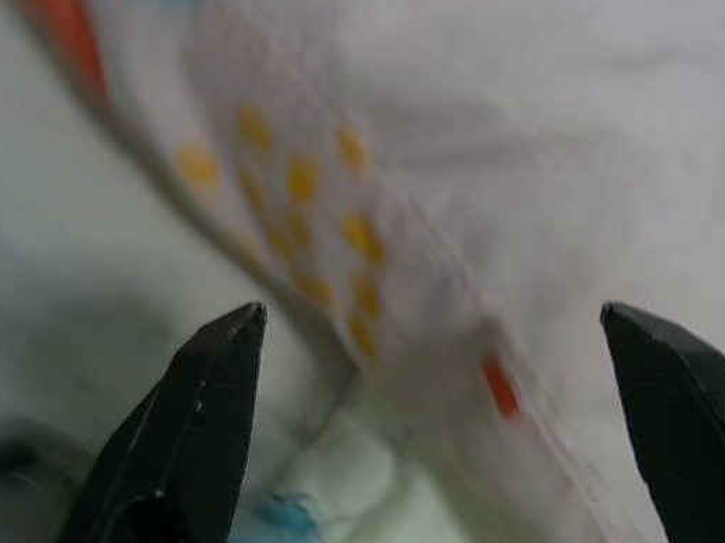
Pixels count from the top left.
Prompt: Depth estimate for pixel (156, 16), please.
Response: 0.173 m.

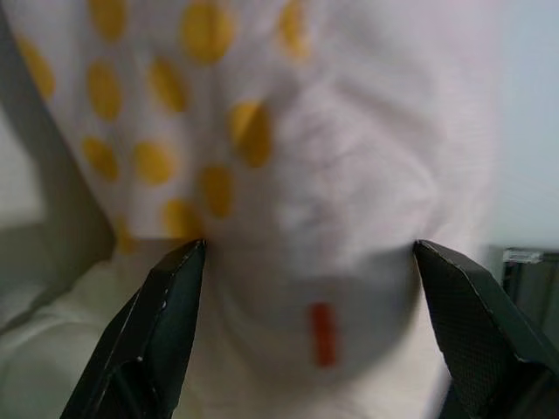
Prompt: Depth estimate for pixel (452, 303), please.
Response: 0.087 m.

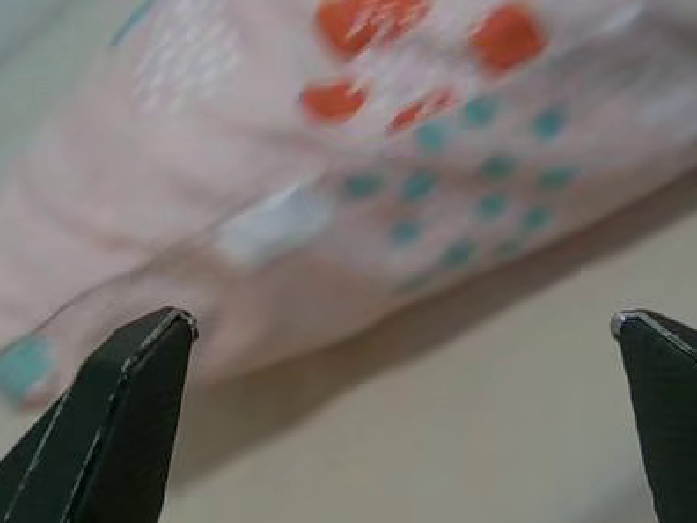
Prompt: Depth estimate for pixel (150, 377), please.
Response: 0.092 m.

